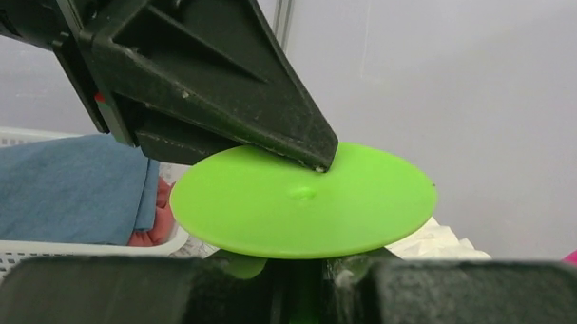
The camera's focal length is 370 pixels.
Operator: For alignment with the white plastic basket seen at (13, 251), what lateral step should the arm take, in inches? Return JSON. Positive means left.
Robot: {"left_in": 10.3}
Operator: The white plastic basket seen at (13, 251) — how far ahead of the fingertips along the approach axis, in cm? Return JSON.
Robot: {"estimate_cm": 5.6}
